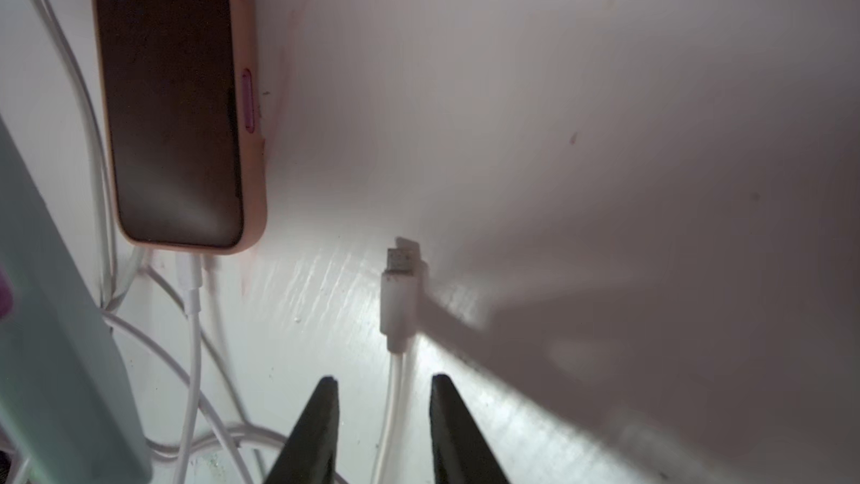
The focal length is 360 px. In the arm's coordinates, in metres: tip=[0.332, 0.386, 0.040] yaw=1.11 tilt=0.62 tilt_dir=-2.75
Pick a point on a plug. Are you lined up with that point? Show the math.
Plug: at (400, 305)
Where the gripper would land if lowered straight down: (415, 359)
Error right in the image ≈ -0.003 m
Error up in the image ≈ 0.017 m
Image right, in the arm's axes = (cos(yaw), sin(yaw)) = (cos(1.11), sin(1.11)) = (0.445, 0.896)
Image up, in the arm's axes = (-sin(yaw), cos(yaw)) = (-0.896, 0.445)
Move = error right × image right + error up × image up = -0.003 × (0.445, 0.896) + 0.017 × (-0.896, 0.445) = (-0.017, 0.005) m
Target = tip + move = (0.332, 0.386) + (-0.017, 0.005) = (0.315, 0.391) m
Distance to move = √((-0.017)² + 0.005²) = 0.018 m
Lined up (within 0.02 m)? 0.018 < 0.02, so yes
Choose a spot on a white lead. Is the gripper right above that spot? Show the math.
White lead: at (189, 300)
Where the gripper would land if lowered straight down: (415, 359)
Error right in the image ≈ -0.101 m
Error up in the image ≈ 0.003 m
Image right, in the arm's axes = (cos(yaw), sin(yaw)) = (cos(1.11), sin(1.11)) = (0.445, 0.896)
Image up, in the arm's axes = (-sin(yaw), cos(yaw)) = (-0.896, 0.445)
Move = error right × image right + error up × image up = -0.101 × (0.445, 0.896) + 0.003 × (-0.896, 0.445) = (-0.048, -0.089) m
Target = tip + move = (0.332, 0.386) + (-0.048, -0.089) = (0.284, 0.297) m
Distance to move = √((-0.048)² + (-0.089)²) = 0.101 m
Lined up (within 0.02 m)? 0.101 ≥ 0.02, so no
